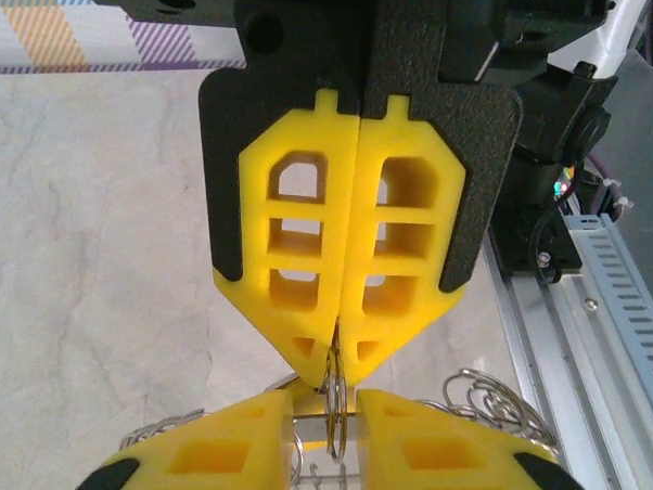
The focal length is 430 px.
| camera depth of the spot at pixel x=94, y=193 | 18.1 inches. |
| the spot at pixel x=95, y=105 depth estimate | 22.3 inches. |
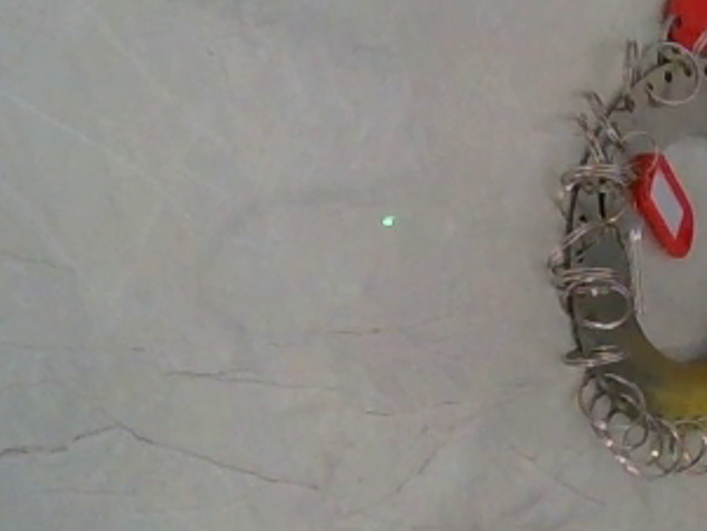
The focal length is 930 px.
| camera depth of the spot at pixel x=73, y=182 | 8.1 inches. |
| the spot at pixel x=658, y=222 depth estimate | 12.5 inches. |
